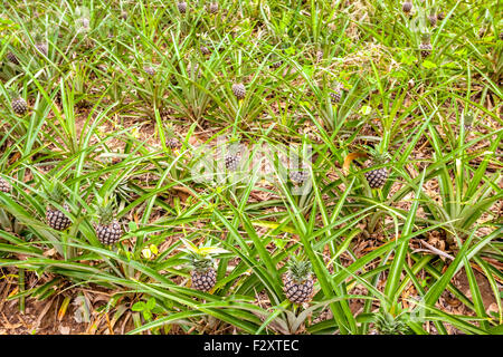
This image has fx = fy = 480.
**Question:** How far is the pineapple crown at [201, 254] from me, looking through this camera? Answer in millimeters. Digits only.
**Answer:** 1763

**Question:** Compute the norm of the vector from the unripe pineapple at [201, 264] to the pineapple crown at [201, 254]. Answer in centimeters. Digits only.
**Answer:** 6

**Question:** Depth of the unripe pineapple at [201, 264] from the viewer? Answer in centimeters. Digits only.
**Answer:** 181

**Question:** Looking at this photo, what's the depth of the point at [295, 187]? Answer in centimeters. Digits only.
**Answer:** 241

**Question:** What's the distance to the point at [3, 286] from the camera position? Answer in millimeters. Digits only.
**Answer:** 2235

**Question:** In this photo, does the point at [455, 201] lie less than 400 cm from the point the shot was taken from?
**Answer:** Yes

